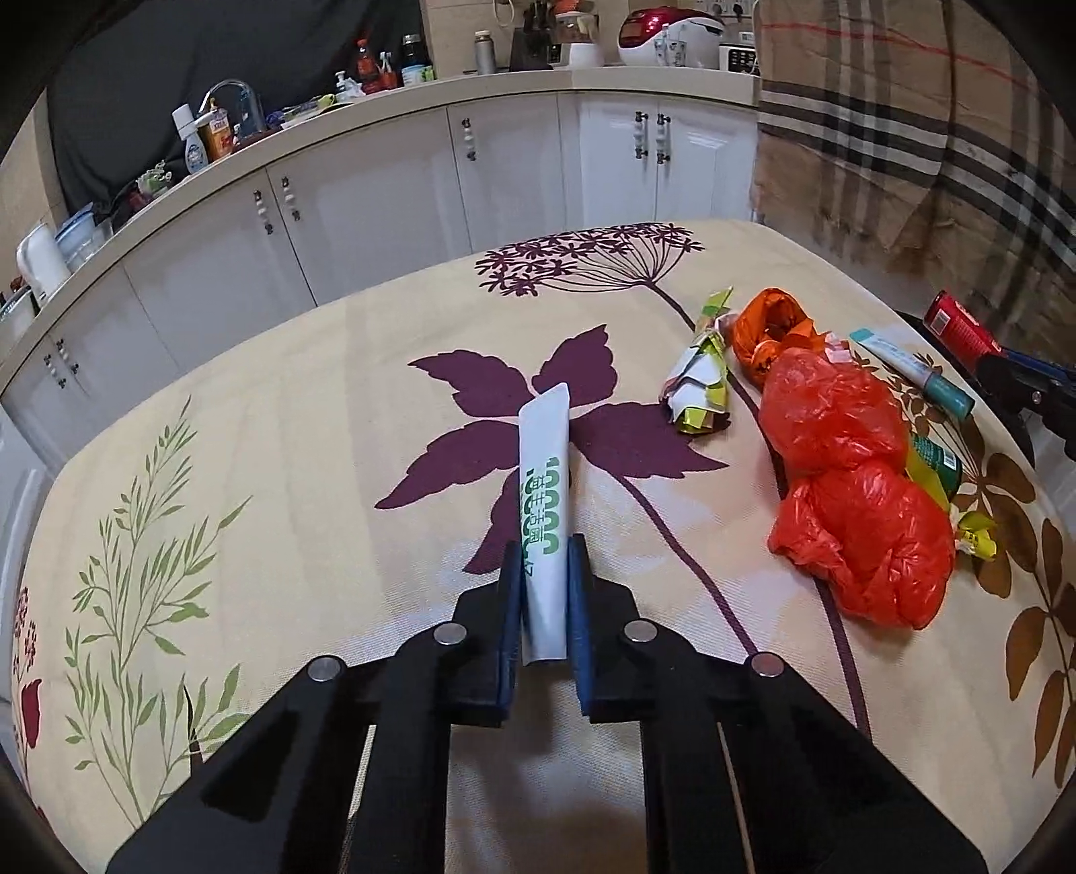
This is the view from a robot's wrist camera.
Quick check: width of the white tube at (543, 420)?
14 millimeters
